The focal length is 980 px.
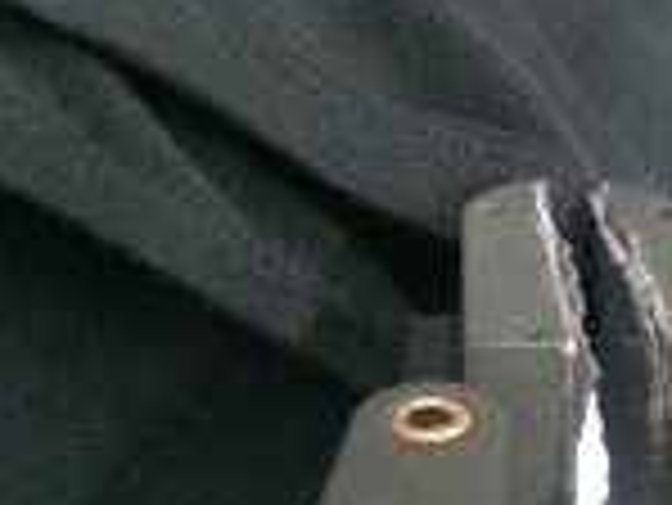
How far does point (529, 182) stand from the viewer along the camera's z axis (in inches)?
4.95

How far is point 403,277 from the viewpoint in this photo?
144mm

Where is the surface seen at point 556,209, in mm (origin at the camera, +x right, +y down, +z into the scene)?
(29, -6, 126)

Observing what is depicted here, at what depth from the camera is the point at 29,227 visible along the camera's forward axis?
0.433 feet

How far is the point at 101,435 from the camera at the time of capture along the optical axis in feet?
0.380

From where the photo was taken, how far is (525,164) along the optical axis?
139 mm

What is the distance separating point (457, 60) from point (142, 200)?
6.1cm

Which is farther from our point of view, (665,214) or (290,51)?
(290,51)

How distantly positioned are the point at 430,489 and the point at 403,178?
7.9 cm

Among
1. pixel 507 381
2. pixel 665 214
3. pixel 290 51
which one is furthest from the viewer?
pixel 290 51

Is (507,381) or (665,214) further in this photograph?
(665,214)

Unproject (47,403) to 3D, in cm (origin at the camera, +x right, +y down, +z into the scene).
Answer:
(-3.2, 1.7, 11.6)

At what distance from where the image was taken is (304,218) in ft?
0.472

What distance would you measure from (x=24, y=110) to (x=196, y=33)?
2.9cm

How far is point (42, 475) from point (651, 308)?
6.6 centimetres

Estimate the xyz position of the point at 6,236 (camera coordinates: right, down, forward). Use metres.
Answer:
(-0.041, -0.002, 0.130)

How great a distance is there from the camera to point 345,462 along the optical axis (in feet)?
0.225

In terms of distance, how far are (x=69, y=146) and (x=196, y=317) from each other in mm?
28

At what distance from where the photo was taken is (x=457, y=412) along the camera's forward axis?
7.3 centimetres

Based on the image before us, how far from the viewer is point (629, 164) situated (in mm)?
167

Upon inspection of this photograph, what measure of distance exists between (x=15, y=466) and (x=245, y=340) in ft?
0.110

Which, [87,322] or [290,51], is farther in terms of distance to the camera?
[290,51]

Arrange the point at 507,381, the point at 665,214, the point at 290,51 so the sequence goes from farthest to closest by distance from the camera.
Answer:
the point at 290,51
the point at 665,214
the point at 507,381
